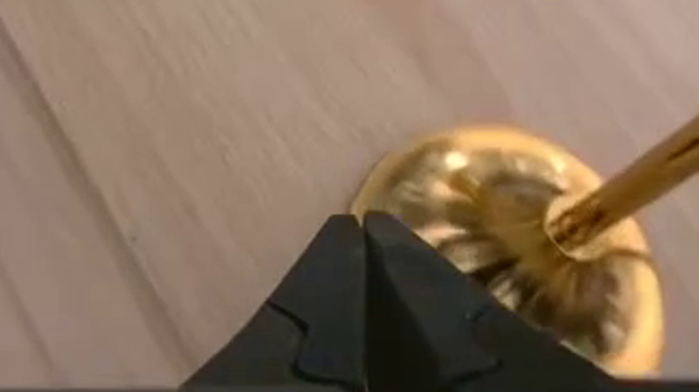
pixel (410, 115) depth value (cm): 16.0
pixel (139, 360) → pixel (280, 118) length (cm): 15.1
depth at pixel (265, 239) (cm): 14.1
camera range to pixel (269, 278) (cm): 13.8
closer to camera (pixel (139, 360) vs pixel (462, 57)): pixel (462, 57)
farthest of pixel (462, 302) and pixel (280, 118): pixel (280, 118)
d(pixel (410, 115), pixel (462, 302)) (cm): 8.8
